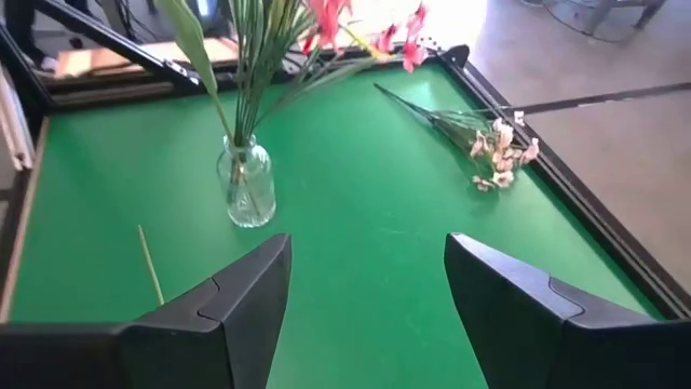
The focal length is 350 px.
Q: Measure the spot at pixel <92, 166> to the spot at pixel <193, 298>, straight line. I need it in millimetres. No need to be exact. Answer in JSON.
A: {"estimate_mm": 550}
Q: I'm wondering how far the spot at pixel <178, 116> is from the spot at pixel <162, 182>. I need it in millimetres. No need to be exact. Answer in JSON.
A: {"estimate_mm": 143}
Q: Kindly provide the distance between the spot at pixel <240, 230> and the spot at pixel <637, 302>. I need it in millimetres. No need to be exact. Answer in JSON.
A: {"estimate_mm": 513}
